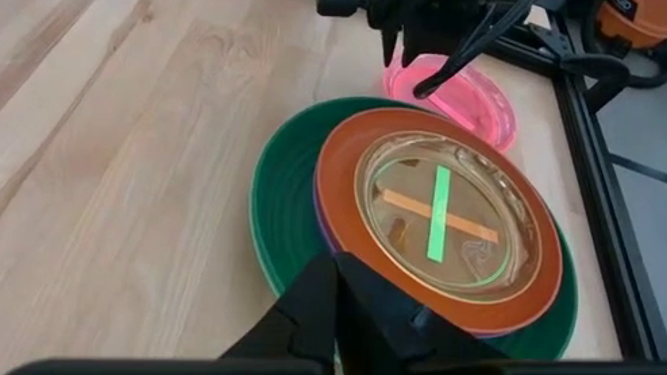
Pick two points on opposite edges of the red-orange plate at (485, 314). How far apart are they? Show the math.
Actual size ≈ 19.6 cm
Edges: (328, 137), (557, 293)
Size in pixels = √((557 − 328)² + (293 − 137)²) = 277 px
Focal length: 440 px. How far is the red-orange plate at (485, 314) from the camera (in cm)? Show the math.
Distance from the camera = focal length × actual size ÷ size in pixels = 440 × 19.6 ÷ 277 = 31.1 cm
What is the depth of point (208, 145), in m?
0.366
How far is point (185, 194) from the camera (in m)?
0.334
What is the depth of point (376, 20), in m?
0.366
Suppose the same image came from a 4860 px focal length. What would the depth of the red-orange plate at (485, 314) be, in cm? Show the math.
Distance from the camera = focal length × actual size ÷ size in pixels = 4860 × 19.6 ÷ 277 = 343.9 cm
